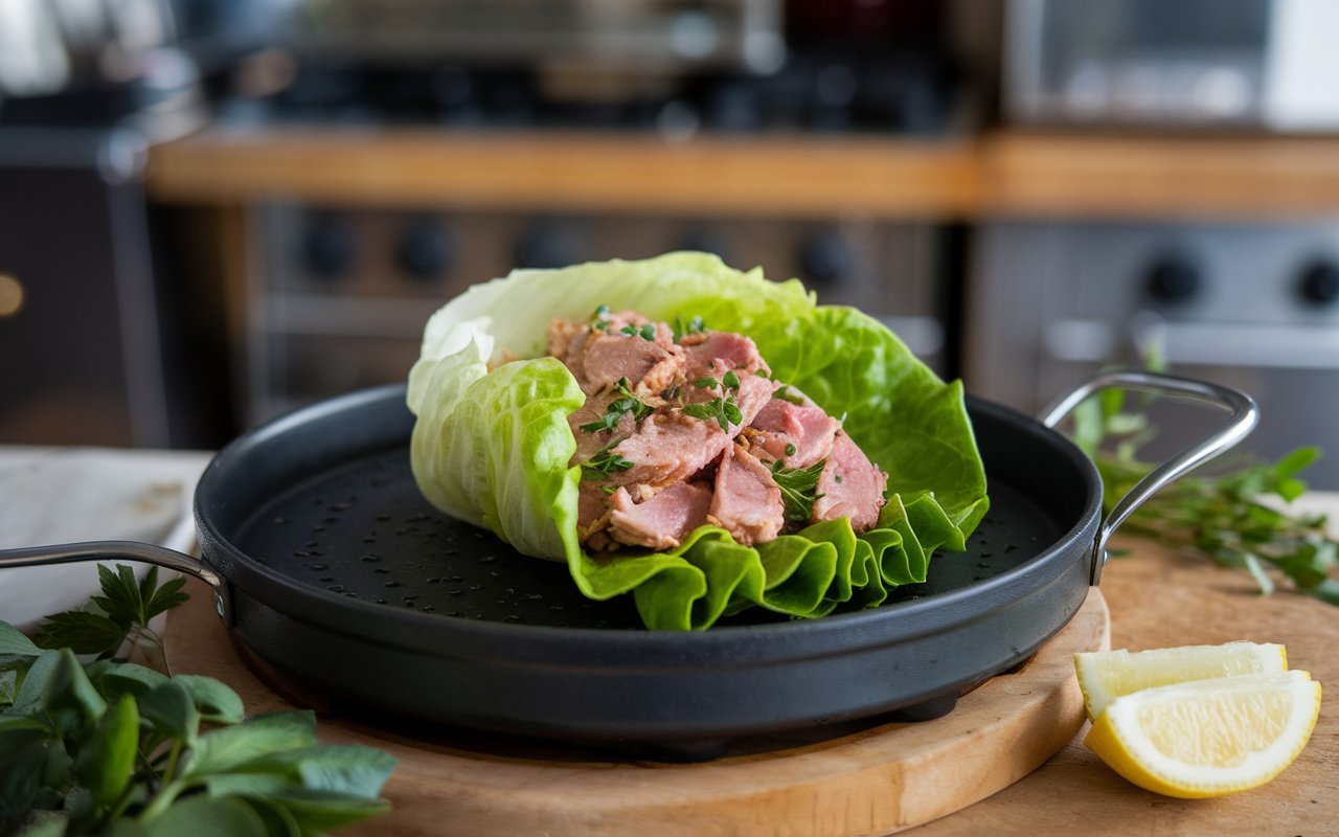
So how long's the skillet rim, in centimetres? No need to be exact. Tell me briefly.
Best guess, 23 cm.

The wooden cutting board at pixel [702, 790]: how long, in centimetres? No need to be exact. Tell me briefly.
It comes to about 24 cm.

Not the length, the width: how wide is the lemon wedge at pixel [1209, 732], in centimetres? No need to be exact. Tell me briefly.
3 cm, roughly.

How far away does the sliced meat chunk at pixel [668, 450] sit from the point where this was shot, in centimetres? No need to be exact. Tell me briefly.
The sliced meat chunk at pixel [668, 450] sits about 60 cm away.

